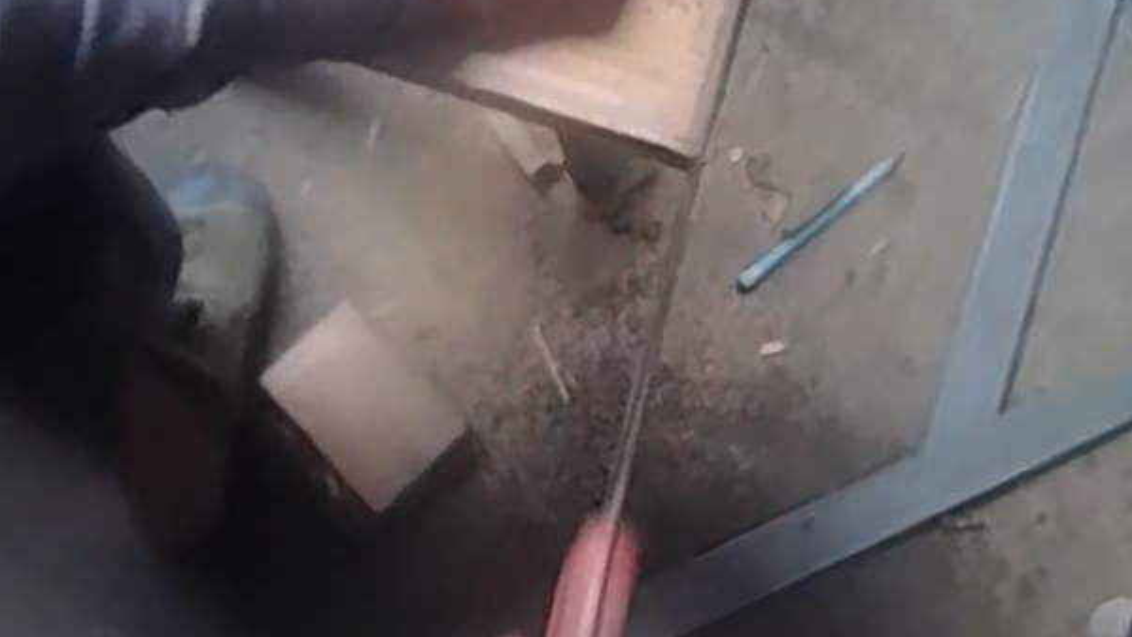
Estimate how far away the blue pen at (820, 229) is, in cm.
96.4
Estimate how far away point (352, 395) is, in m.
0.897
